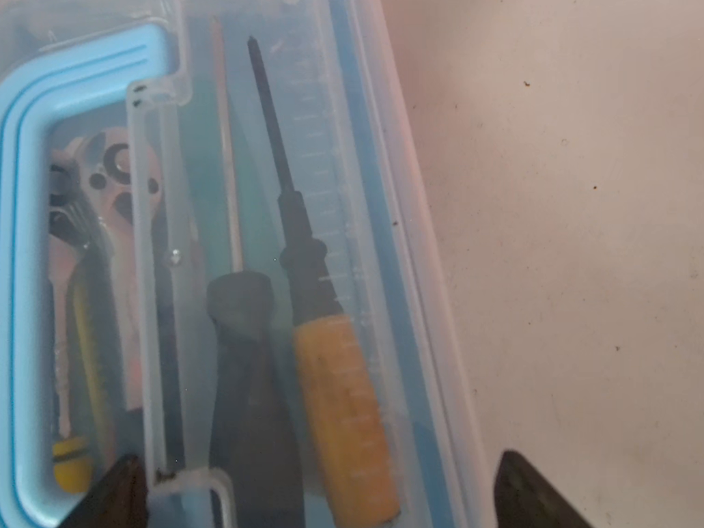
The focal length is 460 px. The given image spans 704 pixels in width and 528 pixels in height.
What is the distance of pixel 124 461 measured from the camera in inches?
3.58

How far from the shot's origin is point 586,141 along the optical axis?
0.28m

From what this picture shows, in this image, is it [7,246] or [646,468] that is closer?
[7,246]

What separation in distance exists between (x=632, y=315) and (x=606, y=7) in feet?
0.60

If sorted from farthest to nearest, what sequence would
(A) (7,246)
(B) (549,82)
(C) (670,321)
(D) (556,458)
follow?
(B) (549,82) > (C) (670,321) > (D) (556,458) > (A) (7,246)

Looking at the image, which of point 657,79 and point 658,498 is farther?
point 657,79

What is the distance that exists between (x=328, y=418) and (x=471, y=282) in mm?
137

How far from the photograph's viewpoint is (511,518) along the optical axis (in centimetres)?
9.3

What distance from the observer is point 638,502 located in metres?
0.24

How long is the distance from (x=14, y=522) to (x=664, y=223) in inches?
12.13

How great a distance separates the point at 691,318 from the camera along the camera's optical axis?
0.856 feet

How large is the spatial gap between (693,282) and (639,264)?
0.03 metres

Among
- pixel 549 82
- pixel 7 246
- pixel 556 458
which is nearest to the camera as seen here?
pixel 7 246

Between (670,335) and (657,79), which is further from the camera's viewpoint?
(657,79)

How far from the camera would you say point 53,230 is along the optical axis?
12.4 centimetres

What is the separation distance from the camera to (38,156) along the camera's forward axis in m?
0.12

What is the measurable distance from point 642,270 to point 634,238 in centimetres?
1.7

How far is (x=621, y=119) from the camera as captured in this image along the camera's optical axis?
28.0 cm

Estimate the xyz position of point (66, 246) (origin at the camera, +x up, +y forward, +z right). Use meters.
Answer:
(0.005, 0.126, -0.083)

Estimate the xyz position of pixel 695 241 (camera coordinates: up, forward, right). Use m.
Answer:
(0.013, 0.270, 0.187)

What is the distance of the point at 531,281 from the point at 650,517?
11.1 cm

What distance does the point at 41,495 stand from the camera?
102mm

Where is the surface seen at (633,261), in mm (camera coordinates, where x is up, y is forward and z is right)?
(3, 263, 150)
